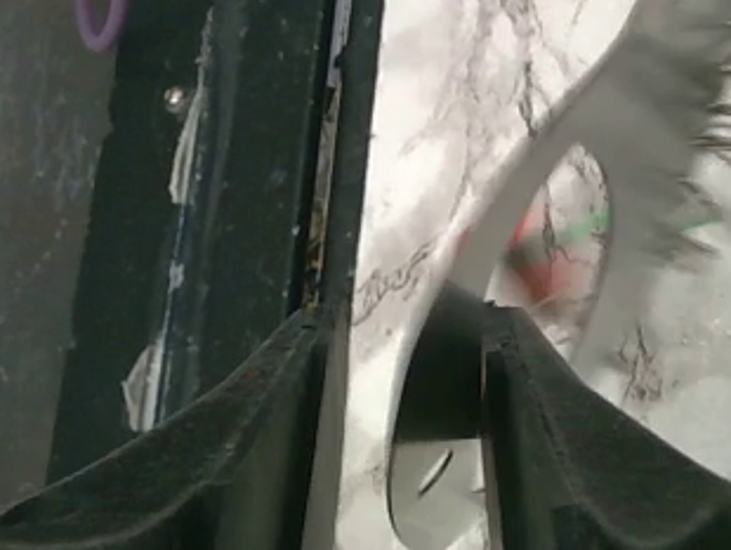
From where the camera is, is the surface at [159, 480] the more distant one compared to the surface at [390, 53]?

No.

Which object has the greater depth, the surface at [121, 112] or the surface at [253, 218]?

surface at [121, 112]

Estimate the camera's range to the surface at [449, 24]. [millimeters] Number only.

345

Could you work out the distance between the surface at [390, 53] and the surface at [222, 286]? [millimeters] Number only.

118

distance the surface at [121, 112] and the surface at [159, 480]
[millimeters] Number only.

386

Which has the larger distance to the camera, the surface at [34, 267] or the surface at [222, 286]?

surface at [34, 267]

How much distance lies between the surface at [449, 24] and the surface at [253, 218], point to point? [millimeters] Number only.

113

